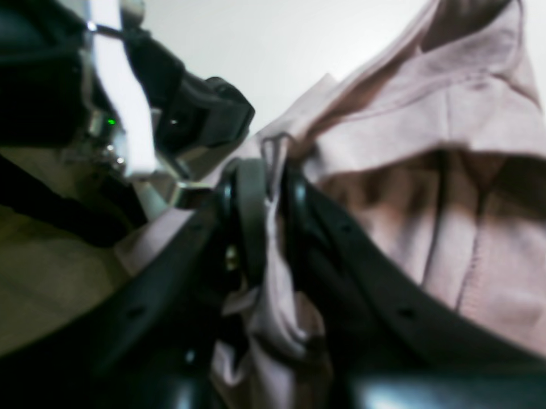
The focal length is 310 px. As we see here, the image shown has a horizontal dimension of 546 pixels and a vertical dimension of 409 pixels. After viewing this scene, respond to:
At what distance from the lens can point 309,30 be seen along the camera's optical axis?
23.0cm

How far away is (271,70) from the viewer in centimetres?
22.7

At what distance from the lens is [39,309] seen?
0.997 metres

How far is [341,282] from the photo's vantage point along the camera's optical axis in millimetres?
70

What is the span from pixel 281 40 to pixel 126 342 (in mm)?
233

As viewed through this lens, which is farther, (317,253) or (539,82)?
(539,82)

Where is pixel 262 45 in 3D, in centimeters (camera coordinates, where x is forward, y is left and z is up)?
(23.1, 0.8, 11.8)

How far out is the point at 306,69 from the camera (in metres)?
0.224

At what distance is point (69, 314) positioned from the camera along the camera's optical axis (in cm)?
98.4

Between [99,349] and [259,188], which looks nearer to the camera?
[99,349]

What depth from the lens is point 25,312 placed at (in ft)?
3.276

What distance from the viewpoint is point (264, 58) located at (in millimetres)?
229

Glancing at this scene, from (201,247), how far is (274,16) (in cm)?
22.1

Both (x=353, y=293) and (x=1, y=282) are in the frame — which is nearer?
(x=353, y=293)

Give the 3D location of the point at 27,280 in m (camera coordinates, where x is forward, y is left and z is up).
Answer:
(1.017, 0.807, -0.251)

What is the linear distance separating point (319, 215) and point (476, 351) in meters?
0.047

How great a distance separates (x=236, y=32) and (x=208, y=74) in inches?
1.56
